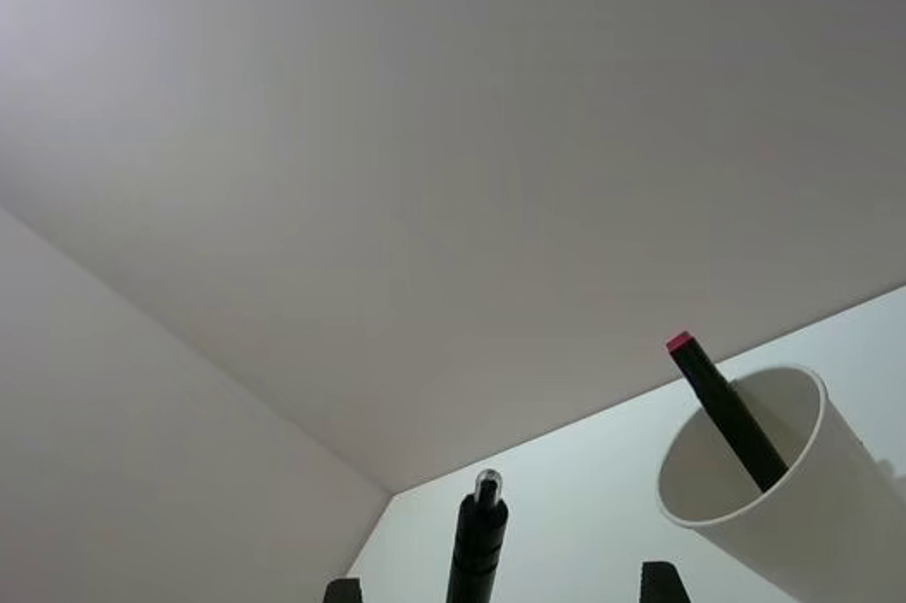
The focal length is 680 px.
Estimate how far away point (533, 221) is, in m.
0.552
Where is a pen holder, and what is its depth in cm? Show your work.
Location: (831, 533)
Opposite edges: (740, 560), (876, 463)
Size in pixels = √((876 − 740)² + (560 − 463)²) = 167 px
Physical size ≈ 7.0 cm
Distance = focal length × physical size / size in pixels = 680 × 7.0 / 167 = 28.5 cm
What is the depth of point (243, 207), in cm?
67.1
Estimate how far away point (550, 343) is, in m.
0.660
